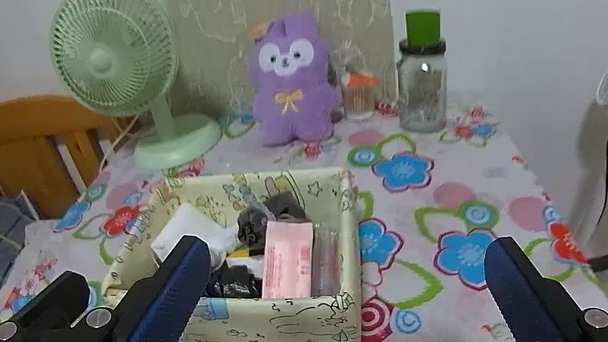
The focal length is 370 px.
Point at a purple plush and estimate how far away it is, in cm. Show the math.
Pixel: (294, 103)
Endpoints: (253, 82), (327, 75)
Size in pixels = sqrt((327 - 253)^2 + (82 - 75)^2) = 74 px
Real size ≈ 12.3 cm
Distance from the camera = focal length * real size / size in pixels = 370 * 12.3 / 74 = 61.5 cm
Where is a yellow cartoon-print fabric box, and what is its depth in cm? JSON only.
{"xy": [318, 330], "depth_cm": 22.8}
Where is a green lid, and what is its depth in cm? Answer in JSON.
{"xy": [420, 22], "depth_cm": 50.2}
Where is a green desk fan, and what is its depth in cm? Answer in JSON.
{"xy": [111, 30], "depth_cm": 40.6}
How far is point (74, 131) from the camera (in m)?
0.70
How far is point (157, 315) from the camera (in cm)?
7.3
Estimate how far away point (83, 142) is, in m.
0.71
